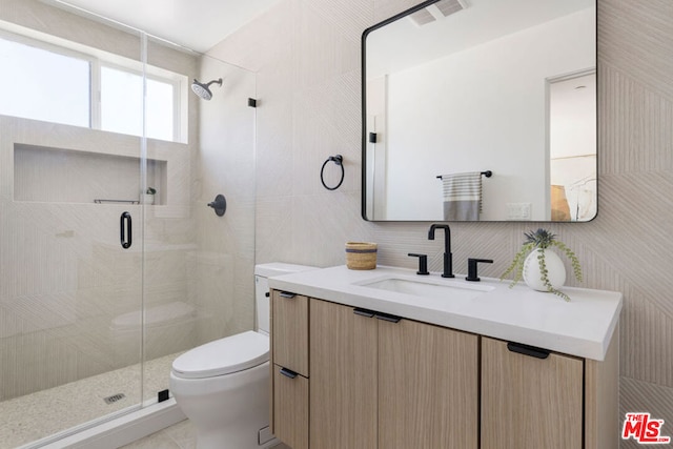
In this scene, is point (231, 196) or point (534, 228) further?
point (231, 196)

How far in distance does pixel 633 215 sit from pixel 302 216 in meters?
1.48

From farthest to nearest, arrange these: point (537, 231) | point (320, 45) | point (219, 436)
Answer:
point (320, 45) > point (219, 436) > point (537, 231)

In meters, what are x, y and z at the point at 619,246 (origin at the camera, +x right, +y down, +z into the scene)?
(0.88, 0.07, 1.05)

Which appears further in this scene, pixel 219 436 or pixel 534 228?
pixel 219 436

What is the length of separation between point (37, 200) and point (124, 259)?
58 centimetres

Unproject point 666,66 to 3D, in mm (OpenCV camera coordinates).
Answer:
(955, -457, 976)

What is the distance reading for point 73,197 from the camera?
7.09 ft

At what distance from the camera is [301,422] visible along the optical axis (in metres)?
1.23

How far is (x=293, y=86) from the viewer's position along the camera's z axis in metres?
2.07

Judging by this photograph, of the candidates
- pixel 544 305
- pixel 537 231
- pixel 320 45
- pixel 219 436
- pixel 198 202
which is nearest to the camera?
pixel 544 305

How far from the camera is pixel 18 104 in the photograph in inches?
76.0

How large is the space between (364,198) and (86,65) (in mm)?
2104

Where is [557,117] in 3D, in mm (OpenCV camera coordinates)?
(751, -364, 1144)

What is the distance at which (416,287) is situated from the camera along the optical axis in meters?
1.35

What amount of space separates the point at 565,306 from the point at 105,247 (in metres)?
2.52

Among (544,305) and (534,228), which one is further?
(534,228)

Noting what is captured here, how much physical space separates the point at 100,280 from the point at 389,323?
2114 mm

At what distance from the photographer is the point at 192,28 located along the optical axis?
2.48 m

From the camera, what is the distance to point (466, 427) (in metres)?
0.82

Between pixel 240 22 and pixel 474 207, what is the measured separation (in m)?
2.13

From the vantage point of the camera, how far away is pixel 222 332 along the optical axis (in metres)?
2.33

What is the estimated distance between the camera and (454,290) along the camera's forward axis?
1.25 meters
